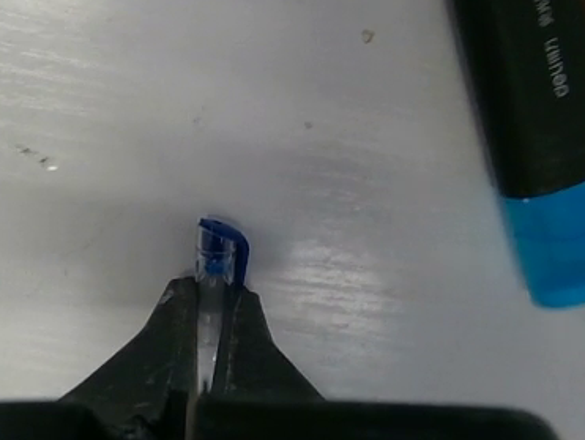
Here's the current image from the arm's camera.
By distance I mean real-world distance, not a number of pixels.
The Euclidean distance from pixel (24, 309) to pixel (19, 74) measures 56 mm.
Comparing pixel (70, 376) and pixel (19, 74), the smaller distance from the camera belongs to pixel (19, 74).
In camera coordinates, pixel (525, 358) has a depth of 175 mm.
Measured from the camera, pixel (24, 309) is 144 mm away.
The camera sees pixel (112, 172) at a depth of 136 mm.
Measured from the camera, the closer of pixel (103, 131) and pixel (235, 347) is pixel (235, 347).
